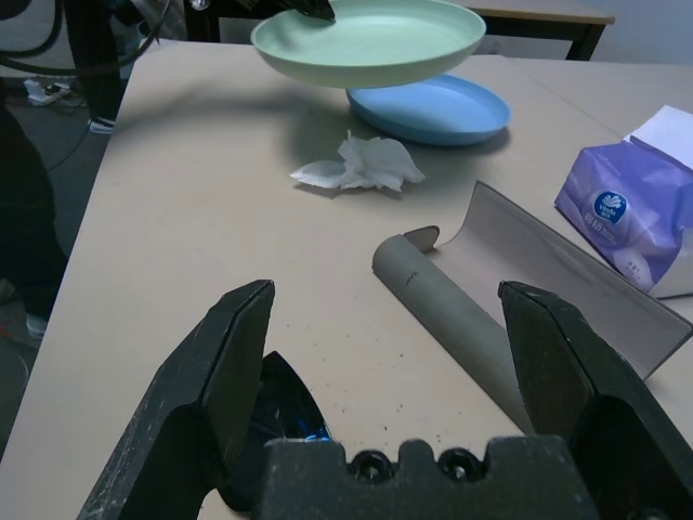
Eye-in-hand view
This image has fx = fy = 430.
What distance separates point (512, 61) from the camera? Use cm.
From where the picture was taken, point (512, 61) is about 73.6 cm away.
Is it point (153, 126) or point (188, 271) that's closer to the camera?
Point (153, 126) and point (188, 271) differ in depth, and the closer of them is point (188, 271).
Which one is closer up, point (403, 103) or point (343, 294)?
Checking point (403, 103) against point (343, 294), the one with less depth is point (343, 294).
Point (450, 326) vs point (184, 99), which is nearer the lens?
Of point (450, 326) and point (184, 99), the shallower in depth is point (450, 326).
